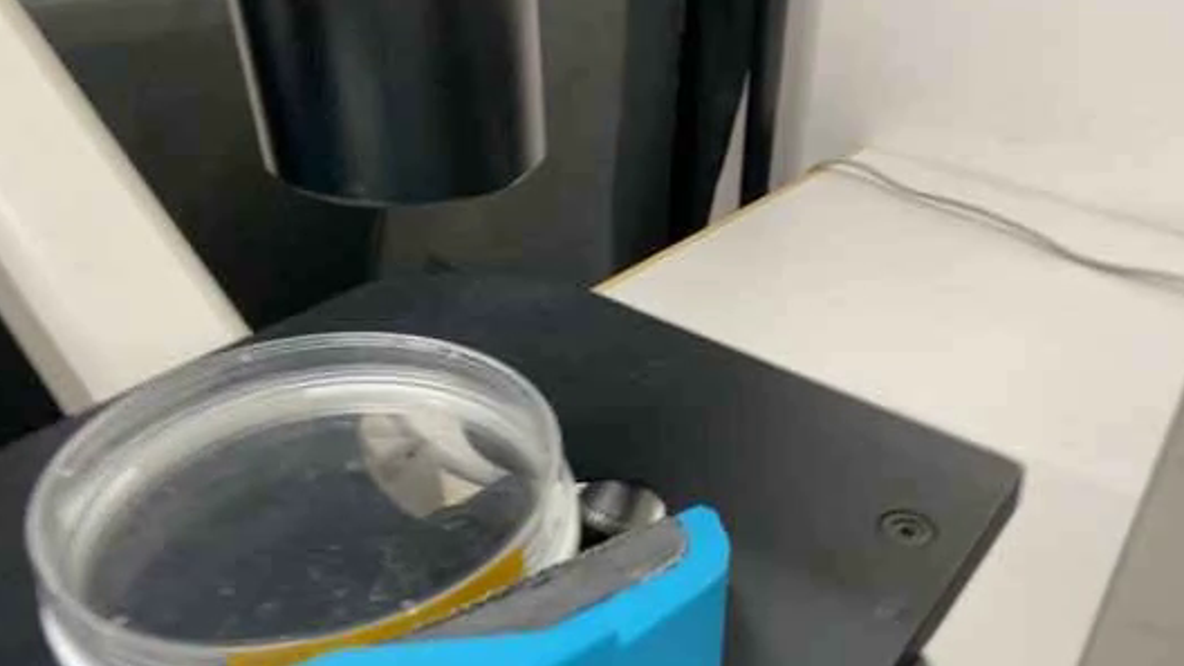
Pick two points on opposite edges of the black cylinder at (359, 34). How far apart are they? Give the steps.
Actual size ≈ 4.2 cm
Endpoints: (241, 40), (537, 26)
Size in the image = √((537 − 241)² + (40 − 26)²) = 296 px
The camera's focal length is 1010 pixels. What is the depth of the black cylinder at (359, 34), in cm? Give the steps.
Distance = focal length × actual size / size in the image = 1010 × 4.2 / 296 = 14.3 cm
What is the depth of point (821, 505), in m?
0.220
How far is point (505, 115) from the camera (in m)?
0.155
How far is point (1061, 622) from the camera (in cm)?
48.7
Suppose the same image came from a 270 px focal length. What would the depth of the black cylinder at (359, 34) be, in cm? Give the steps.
Distance = focal length × actual size / size in the image = 270 × 4.2 / 296 = 3.8 cm
